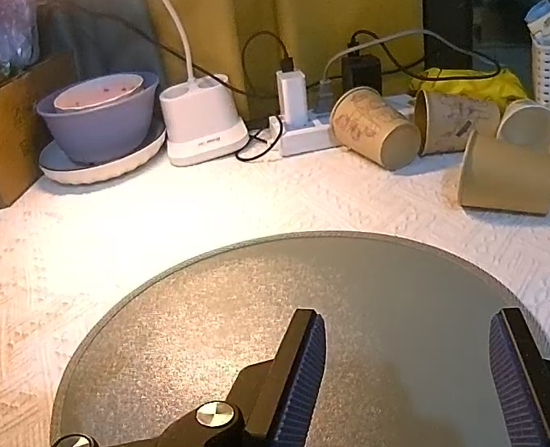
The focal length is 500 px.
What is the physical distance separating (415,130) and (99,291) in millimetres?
341

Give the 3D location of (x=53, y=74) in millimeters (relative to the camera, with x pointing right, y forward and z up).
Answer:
(-325, 634, 197)

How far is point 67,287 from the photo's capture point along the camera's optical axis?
0.411m

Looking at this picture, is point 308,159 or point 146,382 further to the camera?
point 308,159

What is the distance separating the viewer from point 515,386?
3.40 inches

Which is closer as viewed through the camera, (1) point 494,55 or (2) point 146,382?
(2) point 146,382

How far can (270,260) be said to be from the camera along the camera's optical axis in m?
0.397

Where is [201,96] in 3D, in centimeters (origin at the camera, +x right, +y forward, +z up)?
(-9.4, 59.6, 15.3)

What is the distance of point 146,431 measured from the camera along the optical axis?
271 millimetres

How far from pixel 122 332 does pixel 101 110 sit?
286 mm

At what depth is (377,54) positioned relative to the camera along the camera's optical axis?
0.562 metres

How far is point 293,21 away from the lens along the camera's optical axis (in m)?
0.567

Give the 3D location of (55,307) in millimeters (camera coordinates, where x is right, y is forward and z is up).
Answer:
(-189, 389, -70)

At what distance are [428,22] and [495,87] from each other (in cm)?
14.2

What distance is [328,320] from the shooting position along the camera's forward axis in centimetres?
32.6

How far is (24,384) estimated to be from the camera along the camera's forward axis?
31.7 cm

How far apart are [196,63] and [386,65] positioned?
24.1 centimetres

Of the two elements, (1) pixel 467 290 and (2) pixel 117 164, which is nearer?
(1) pixel 467 290

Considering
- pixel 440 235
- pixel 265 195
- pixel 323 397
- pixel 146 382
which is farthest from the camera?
pixel 265 195

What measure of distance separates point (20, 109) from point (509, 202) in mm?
572

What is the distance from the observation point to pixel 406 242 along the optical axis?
0.384m

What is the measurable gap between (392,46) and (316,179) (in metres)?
0.199

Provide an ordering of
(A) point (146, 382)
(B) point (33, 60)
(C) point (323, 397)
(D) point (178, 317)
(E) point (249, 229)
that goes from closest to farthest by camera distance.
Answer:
1. (C) point (323, 397)
2. (A) point (146, 382)
3. (D) point (178, 317)
4. (E) point (249, 229)
5. (B) point (33, 60)
